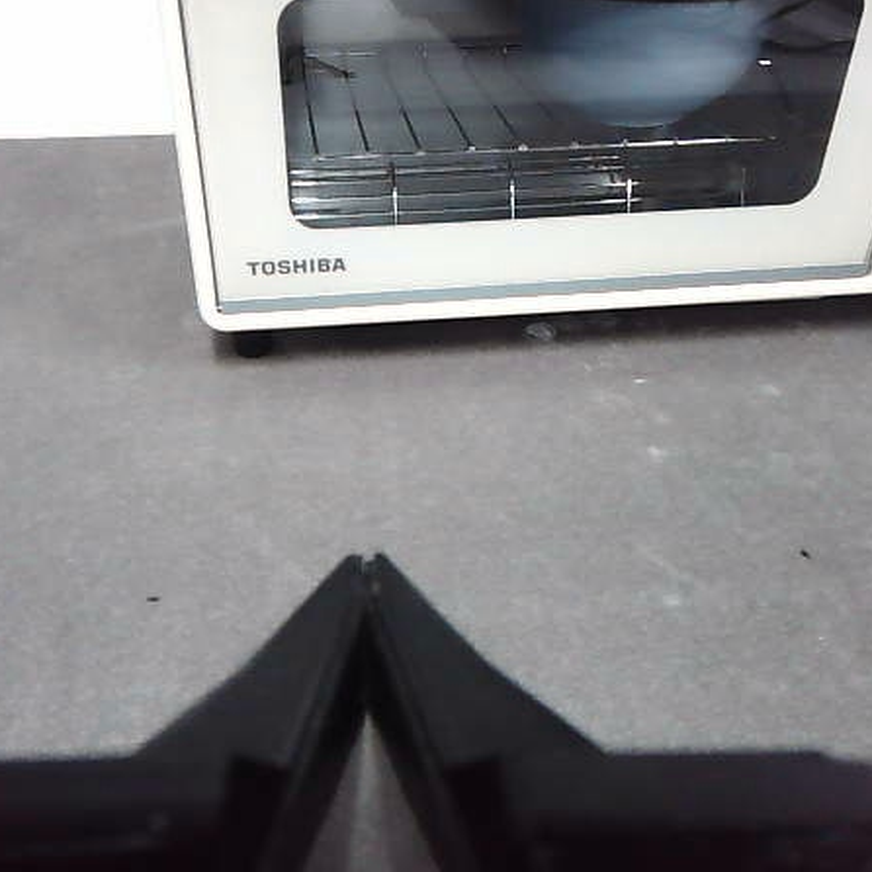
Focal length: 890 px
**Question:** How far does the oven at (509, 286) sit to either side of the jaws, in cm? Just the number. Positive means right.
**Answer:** 6.1

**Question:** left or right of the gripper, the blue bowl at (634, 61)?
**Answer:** right

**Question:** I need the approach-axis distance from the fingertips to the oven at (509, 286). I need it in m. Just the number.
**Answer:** 0.269

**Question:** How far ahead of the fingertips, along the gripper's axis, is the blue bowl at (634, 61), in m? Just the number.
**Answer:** 0.249

